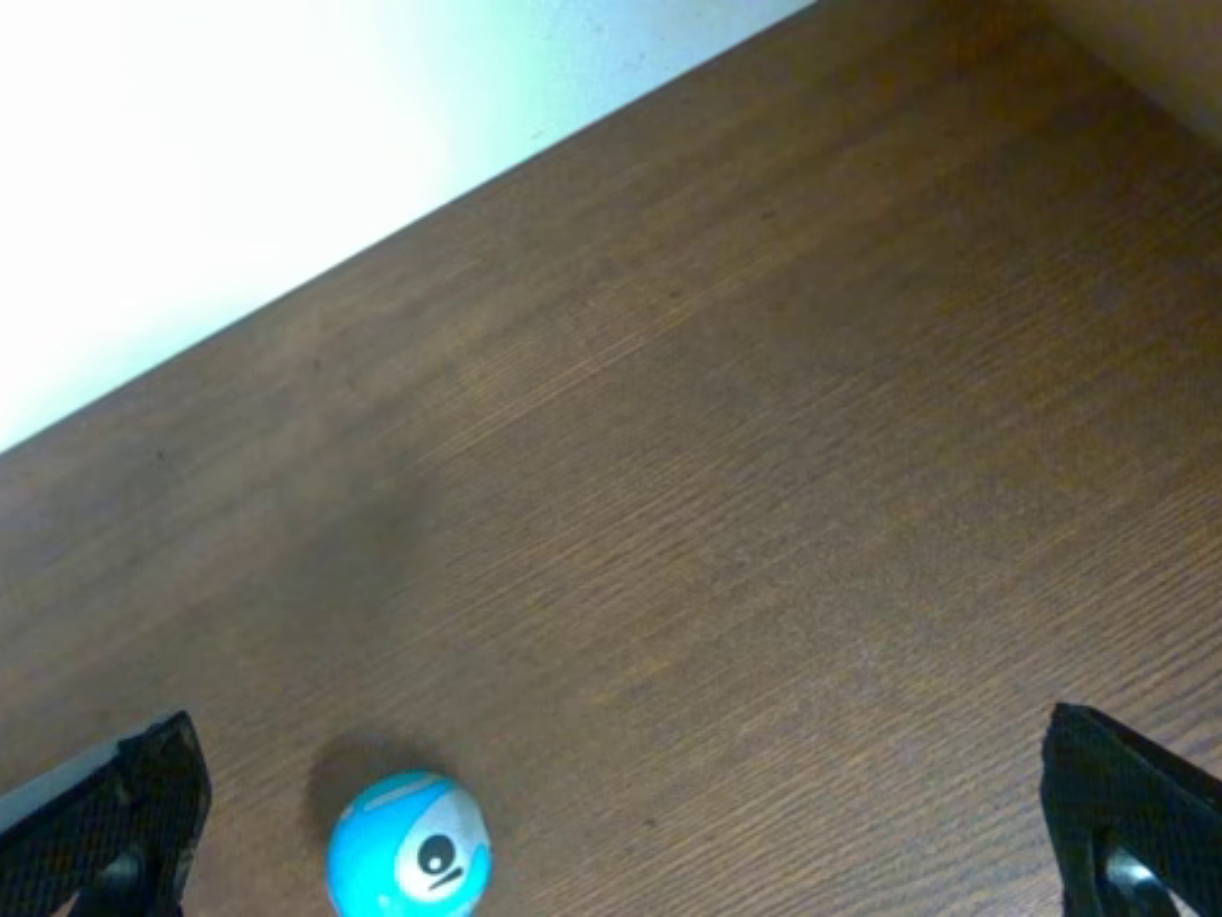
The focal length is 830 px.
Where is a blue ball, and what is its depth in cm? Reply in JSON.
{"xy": [408, 862], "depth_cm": 28.0}
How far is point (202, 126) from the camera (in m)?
0.372
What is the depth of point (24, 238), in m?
0.372
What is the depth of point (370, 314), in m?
0.452
